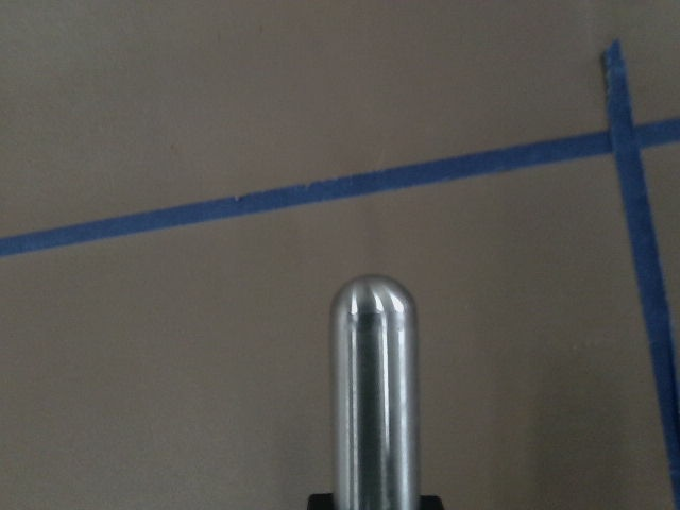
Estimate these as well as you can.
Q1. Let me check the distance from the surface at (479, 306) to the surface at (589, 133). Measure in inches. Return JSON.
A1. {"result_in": 2.9}

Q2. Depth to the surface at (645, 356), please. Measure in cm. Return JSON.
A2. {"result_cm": 18.1}

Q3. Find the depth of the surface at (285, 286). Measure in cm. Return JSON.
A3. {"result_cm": 20.3}

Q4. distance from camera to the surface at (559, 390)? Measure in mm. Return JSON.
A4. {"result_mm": 187}

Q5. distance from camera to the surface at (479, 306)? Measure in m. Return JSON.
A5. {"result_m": 0.189}

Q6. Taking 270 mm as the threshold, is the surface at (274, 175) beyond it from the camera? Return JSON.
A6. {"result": false}

